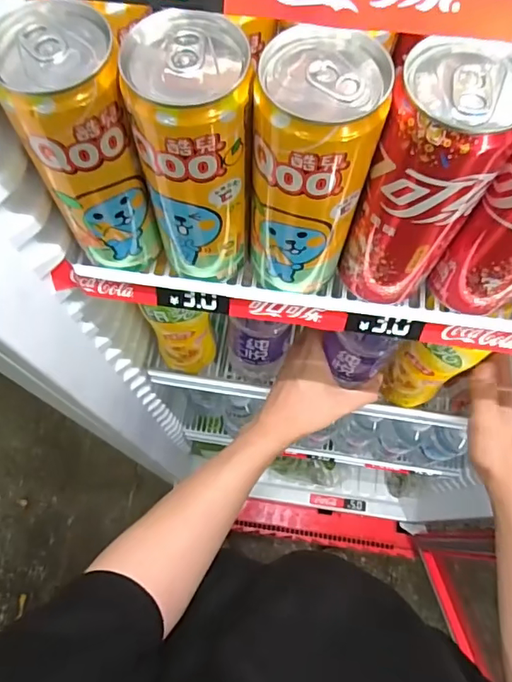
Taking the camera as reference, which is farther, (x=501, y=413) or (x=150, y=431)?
(x=150, y=431)

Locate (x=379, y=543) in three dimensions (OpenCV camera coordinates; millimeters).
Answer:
(298, 489, 1190)

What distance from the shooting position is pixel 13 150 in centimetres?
24.6

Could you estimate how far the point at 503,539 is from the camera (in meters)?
0.456

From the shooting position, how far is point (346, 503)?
1168 millimetres

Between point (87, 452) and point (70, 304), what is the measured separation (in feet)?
4.447

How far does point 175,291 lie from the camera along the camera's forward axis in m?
0.329

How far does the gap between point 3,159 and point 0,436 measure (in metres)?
1.583

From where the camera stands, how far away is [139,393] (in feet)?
1.974

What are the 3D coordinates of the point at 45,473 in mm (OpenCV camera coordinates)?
(-691, 433, 1583)

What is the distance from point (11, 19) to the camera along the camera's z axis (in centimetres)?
21.0

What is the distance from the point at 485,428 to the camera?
46.0 cm

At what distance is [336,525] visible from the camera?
122.2cm

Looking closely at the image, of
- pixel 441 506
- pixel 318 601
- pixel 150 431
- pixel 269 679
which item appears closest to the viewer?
pixel 269 679

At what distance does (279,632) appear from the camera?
350 millimetres

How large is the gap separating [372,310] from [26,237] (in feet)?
0.713

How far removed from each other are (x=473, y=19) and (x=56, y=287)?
0.287 metres

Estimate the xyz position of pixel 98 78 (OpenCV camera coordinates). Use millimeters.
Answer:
(-65, -107, 203)

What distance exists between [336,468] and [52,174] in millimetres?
891

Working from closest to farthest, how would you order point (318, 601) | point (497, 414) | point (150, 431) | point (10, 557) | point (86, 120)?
point (86, 120), point (318, 601), point (497, 414), point (150, 431), point (10, 557)

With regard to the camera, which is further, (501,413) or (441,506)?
(441,506)

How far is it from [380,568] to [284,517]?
1.506 ft

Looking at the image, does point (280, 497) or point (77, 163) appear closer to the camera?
point (77, 163)
